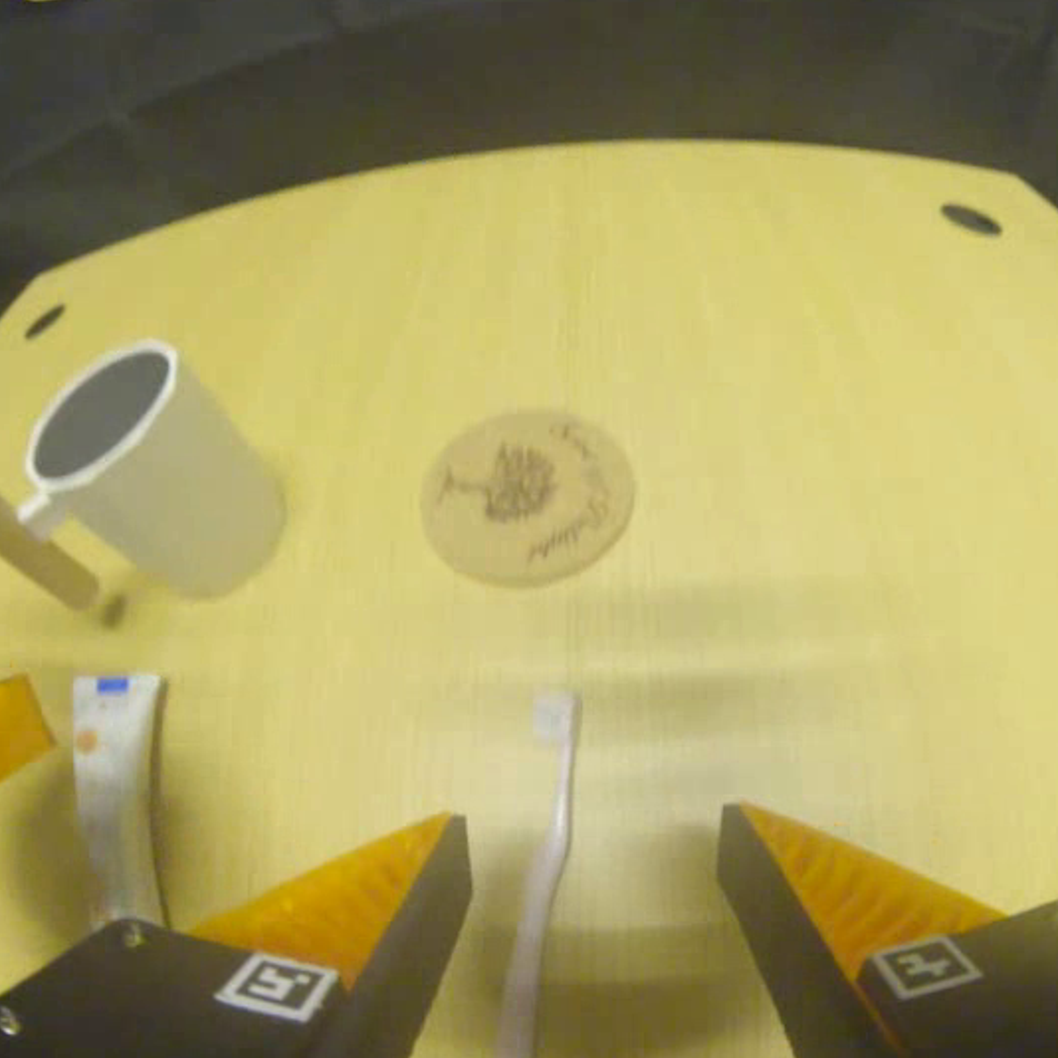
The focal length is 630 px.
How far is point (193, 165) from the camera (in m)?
0.476
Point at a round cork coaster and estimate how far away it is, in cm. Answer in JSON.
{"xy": [531, 478], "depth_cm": 28.3}
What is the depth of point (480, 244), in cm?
41.3
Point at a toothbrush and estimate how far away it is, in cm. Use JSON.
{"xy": [557, 706], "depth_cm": 23.1}
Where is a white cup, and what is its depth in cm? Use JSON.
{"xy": [145, 468], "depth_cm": 18.9}
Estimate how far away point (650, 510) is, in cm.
27.5
